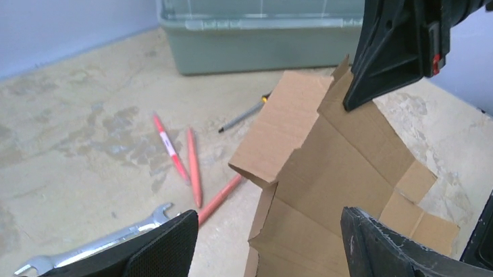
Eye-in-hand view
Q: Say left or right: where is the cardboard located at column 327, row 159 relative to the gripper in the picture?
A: right
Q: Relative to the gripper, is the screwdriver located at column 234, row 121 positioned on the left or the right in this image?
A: left
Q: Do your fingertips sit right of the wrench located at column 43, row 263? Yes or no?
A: yes
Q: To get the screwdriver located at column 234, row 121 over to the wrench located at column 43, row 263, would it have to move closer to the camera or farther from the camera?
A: closer
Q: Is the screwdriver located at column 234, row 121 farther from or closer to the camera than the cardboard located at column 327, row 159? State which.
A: farther
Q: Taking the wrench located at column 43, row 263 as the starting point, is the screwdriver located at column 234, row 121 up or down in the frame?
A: up
